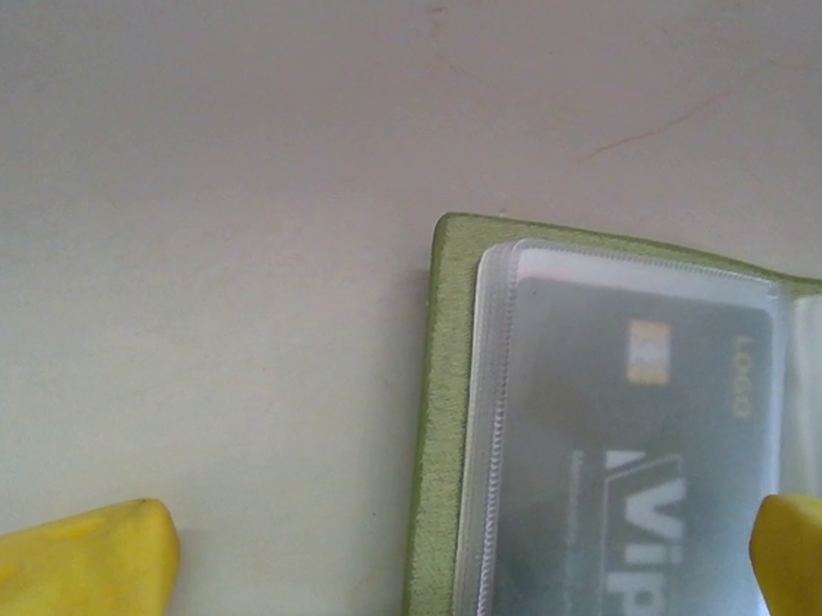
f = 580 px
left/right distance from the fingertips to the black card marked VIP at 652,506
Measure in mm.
Right 33 mm.
